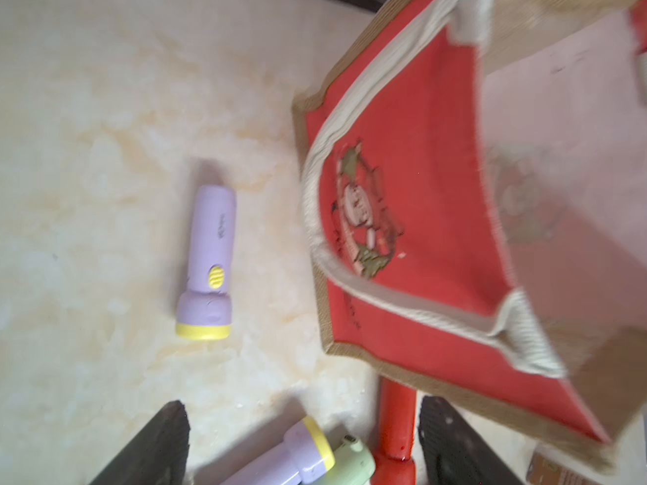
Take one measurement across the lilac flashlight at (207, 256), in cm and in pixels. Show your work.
Actual span ≈ 12.6 cm
Opposite edges: (202, 339), (213, 185)
Span in pixels = √((213 − 202)² + (339 − 185)²) = 154 px
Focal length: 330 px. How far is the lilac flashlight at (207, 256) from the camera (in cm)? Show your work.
Distance from the camera = focal length × actual span ÷ span in pixels = 330 × 12.6 ÷ 154 = 27.0 cm
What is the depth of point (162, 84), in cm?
30.3
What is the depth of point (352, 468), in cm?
31.5
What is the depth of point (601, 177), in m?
0.273
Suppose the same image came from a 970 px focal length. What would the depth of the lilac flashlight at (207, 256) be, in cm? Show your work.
Distance from the camera = focal length × actual span ÷ span in pixels = 970 × 12.6 ÷ 154 = 79.4 cm
